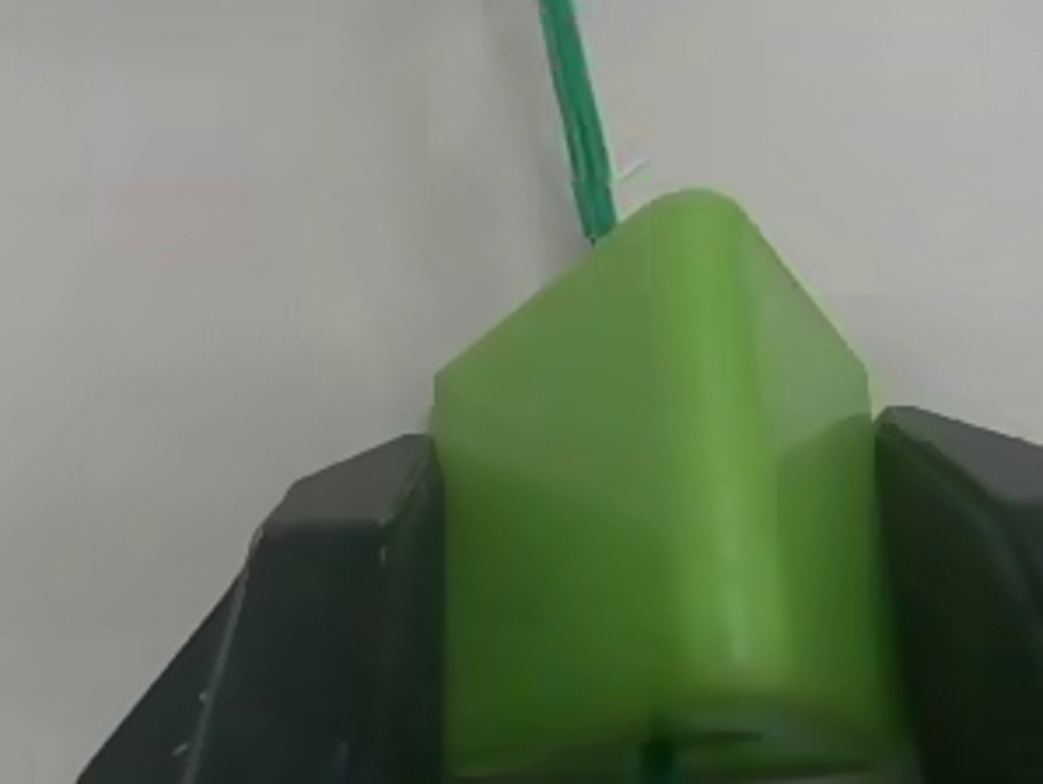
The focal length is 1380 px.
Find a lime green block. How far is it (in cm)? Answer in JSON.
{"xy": [656, 498], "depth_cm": 7.9}
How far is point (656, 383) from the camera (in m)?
0.084
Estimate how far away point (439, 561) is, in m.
0.088
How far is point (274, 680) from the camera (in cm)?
6.8
